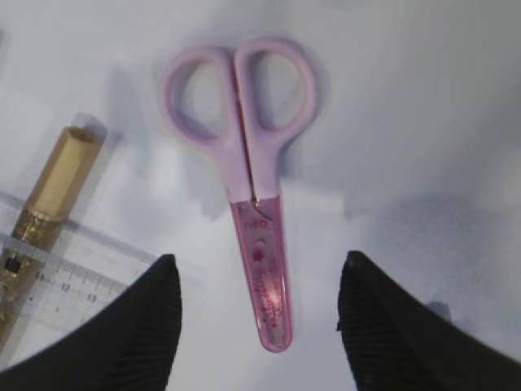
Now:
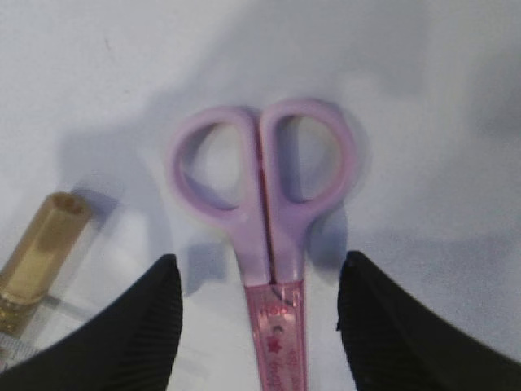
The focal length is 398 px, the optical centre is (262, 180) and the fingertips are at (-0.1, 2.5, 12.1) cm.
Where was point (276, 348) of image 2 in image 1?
[259, 257]
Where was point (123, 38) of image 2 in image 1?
out of view
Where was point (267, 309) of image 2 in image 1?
[250, 223]
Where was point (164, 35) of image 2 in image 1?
out of view
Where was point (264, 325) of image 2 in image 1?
[248, 237]
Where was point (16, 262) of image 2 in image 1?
[42, 184]
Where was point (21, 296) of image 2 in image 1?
[47, 213]
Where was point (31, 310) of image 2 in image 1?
[56, 229]
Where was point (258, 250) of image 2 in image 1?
[239, 172]
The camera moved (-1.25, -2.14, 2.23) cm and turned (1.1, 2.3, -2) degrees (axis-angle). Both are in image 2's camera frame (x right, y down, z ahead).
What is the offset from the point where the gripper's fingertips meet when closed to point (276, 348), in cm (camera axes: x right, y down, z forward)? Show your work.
In image 1: (259, 257)
Lens distortion: small
Corrected for the turn = (259, 257) rotated by (-1.1, -2.3, 2) degrees = (240, 265)
Parallax in y = 265 - 348 = -83 px
Pixels from centre = 265 - 180 = 85 px
Depth = (focal length * move down - pixels from centre * move ahead) / parallax = (398 * (-2.14) - 85 * 2.23) / (-83) = (-851.72 - 189.55) / (-83) = -1041.27 / (-83) = 12.5 cm
Right of the camera = (x - centre x) * depth / focal length = (276 - 262) * 12.5 / 398 = 0.4 cm
Down from the camera = (y - centre y) * depth / focal length = (348 - 180) * 12.5 / 398 = 5.3 cm
Offset = (right, down, depth) - fingertips = (0.4, 5.3, 12.5) - (-0.1, 2.5, 12.1) = (0.5, 2.8, 0.4) cm
Between the fingers? no
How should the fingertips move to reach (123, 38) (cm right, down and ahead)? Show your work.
In image 1: out of view, so can't triangulate
Depth by eye ~ 10.6 cm
Right of the camera = (x - centre x) * depth / focal length = (123 - 262) * 10.6 / 398 = -3.7 cm
Down from the camera = (y - centre y) * depth / focal length = (38 - 180) * 10.6 / 398 = -3.8 cm
Offset = (right, down, depth) - fingertips = (-3.7, -3.8, 10.6) - (-0.1, 2.5, 12.1) = (-3.6, -6.3, -1.5) cm
Between the fingers? no
